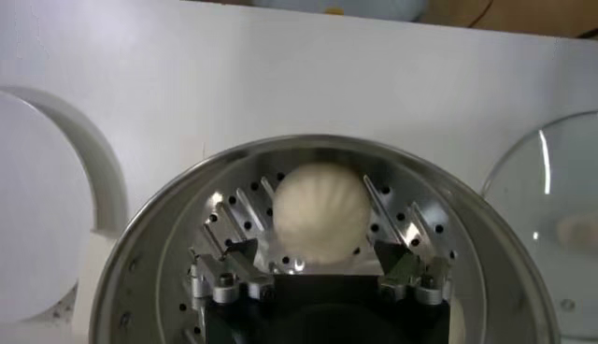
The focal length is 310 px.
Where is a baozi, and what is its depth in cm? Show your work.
Location: (320, 214)
Edges: (273, 213), (371, 213)
Size in pixels = 371 - 273 = 98 px
True size ~ 7.2 cm
Depth = focal length * true size / size in pixels = 310 * 7.2 / 98 = 22.8 cm
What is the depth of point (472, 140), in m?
0.382
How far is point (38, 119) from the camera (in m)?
0.396
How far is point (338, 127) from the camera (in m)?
0.392
